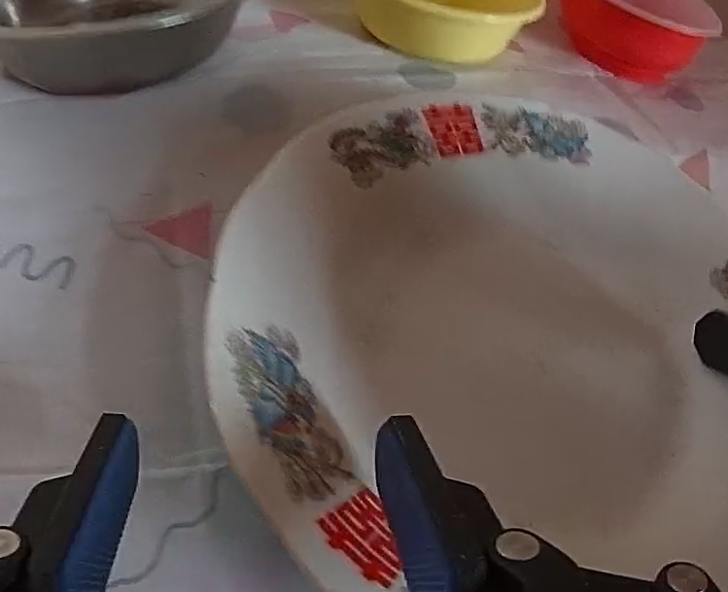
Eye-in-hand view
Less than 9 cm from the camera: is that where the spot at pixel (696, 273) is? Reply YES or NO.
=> NO
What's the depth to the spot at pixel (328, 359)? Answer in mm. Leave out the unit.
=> 152
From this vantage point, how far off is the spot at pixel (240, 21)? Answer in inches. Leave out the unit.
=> 11.6
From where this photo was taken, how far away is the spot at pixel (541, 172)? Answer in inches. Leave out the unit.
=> 8.3
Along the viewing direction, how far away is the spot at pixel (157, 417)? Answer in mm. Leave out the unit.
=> 157
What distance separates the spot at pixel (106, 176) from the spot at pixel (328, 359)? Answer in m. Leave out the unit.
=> 0.121
